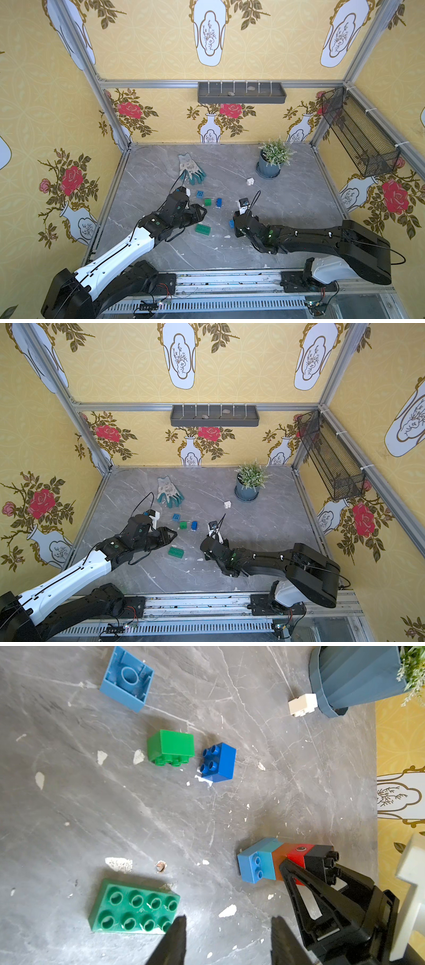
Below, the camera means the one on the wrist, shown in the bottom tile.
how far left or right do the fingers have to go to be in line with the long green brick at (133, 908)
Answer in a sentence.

The off-center distance of the long green brick at (133, 908) from the gripper centerline is 7.3 centimetres to the left.

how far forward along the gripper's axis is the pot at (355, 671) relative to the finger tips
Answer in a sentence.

In the pointing direction, the distance still to close between the jaws and the pot at (355, 671) is 33.8 centimetres.

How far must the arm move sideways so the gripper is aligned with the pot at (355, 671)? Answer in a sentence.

Centering the tool tip on the pot at (355, 671) calls for a sideways translation of 21.0 centimetres to the right.

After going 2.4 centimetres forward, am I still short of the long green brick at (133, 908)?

yes

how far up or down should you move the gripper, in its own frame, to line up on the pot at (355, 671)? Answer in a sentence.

Measured in the wrist cam image, the pot at (355, 671)'s vertical distance from the end effector's aim line is 11.6 centimetres up.

